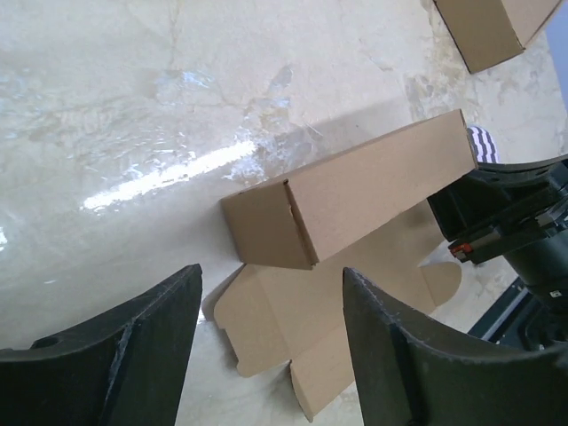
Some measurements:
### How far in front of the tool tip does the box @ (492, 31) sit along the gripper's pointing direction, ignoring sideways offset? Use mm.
341 millimeters

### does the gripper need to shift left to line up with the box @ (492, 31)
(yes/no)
no

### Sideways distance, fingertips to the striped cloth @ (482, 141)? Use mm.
right by 240 millimeters

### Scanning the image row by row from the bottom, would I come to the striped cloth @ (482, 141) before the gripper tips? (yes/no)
no

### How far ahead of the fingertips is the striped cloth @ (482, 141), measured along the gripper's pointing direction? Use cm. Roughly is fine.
26 centimeters

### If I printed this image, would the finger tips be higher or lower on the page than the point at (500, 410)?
higher

